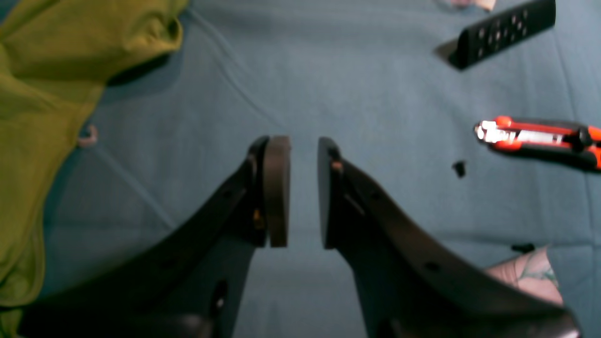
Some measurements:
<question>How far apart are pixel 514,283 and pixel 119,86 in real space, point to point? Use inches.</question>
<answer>Approx. 15.7 in</answer>
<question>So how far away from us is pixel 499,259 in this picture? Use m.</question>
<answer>Approx. 0.229 m</answer>
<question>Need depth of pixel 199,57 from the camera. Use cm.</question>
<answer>Approx. 24.9 cm</answer>
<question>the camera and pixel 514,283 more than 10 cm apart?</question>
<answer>Yes</answer>
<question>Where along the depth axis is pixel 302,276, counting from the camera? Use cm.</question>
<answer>Approx. 21.3 cm</answer>
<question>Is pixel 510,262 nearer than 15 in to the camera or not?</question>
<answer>Yes</answer>
